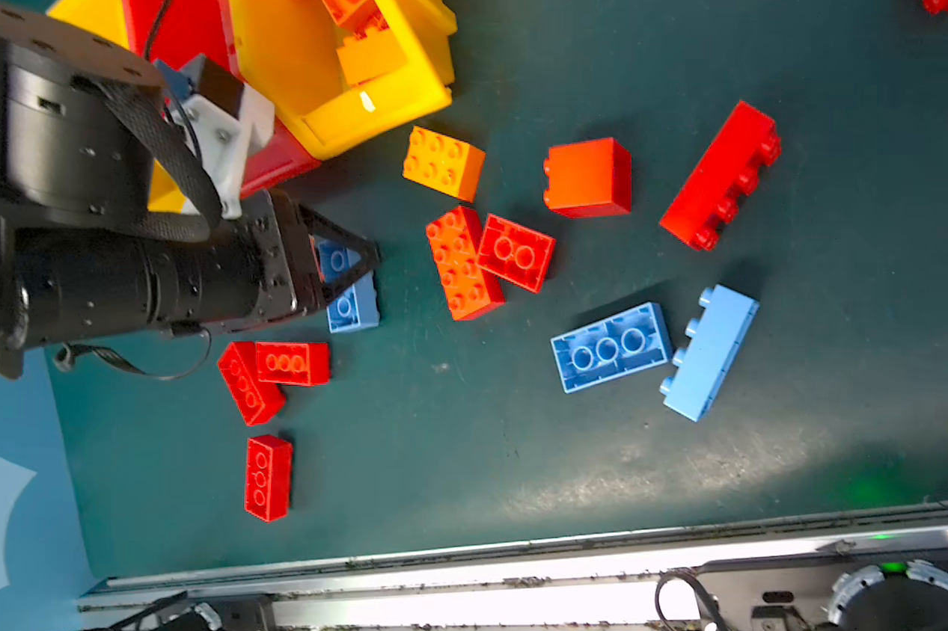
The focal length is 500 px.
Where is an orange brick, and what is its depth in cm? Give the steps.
Location: (474, 291)
Edges: (447, 213), (480, 315)
Size in the image = sqrt((480 - 447)^2 + (315 - 213)^2) = 107 px
Actual size: about 6.5 cm
Depth = focal length * actual size / size in the image = 500 * 6.5 / 107 = 30.4 cm
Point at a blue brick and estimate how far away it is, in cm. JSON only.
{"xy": [703, 360], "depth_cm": 24.8}
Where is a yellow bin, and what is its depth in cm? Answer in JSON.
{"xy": [284, 39], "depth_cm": 34.3}
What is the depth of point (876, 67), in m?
0.234
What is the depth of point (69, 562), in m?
0.660
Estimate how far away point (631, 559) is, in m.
0.308
